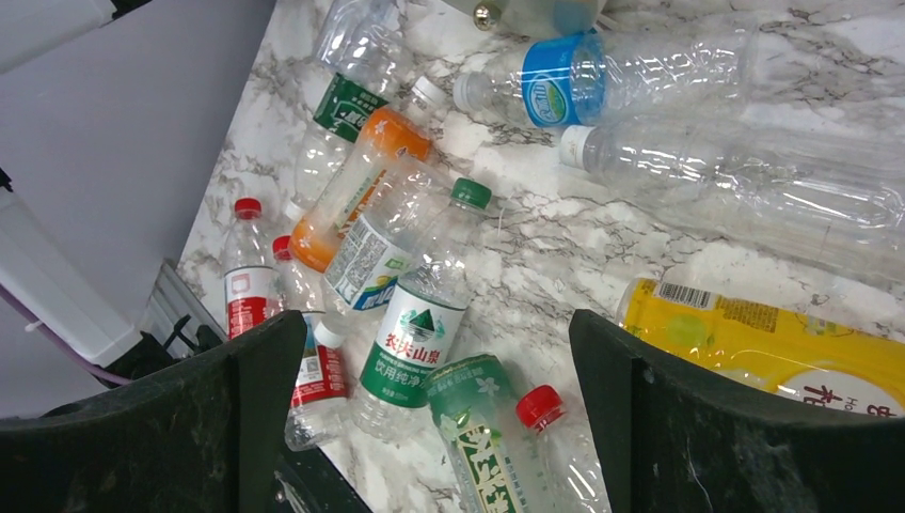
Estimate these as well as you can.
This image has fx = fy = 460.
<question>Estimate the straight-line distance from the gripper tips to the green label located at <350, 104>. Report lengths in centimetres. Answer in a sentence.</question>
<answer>It measures 37.7 centimetres.</answer>
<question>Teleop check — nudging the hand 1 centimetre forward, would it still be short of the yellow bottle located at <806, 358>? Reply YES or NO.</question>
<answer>YES.</answer>
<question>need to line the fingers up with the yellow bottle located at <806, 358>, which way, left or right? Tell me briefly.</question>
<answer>Right, judging by the image.</answer>
